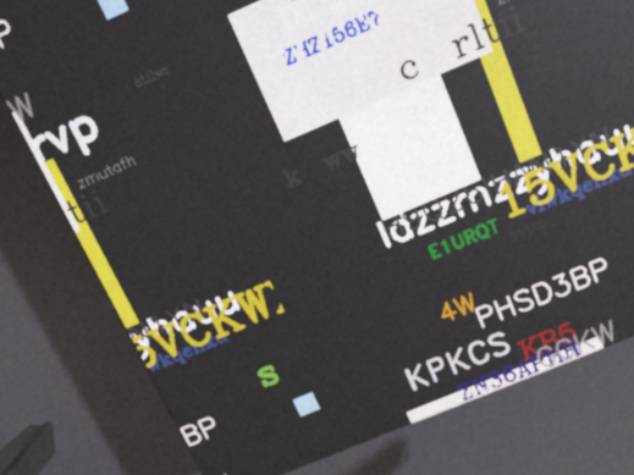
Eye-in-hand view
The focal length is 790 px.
how far away is the box located at (424,164) from the camera in this shot
Report lengths in inches. A rough figure will do. Don't use digits.
Answer: Six inches
camera to the spot at (299,432) distance pls
Report lengths in inches. A rough figure will do. Don't use digits.
Answer: Six inches
Need depth of the spot at (115,188) from the camera. Report lengths in inches. A rough figure will do. Don't use digits.
Answer: Six inches
how about the spot at (312,283), is it farther than 3 inches from the camera
Answer yes or no.
Answer: Yes
depth of the spot at (374,79)
Report lengths in inches. A rough figure will do. Don't use digits.
Answer: Six inches
Checking: how far is the spot at (458,169) from my camera right now? Report lengths in inches. A rough figure will do. Don't use digits.
Answer: Six inches
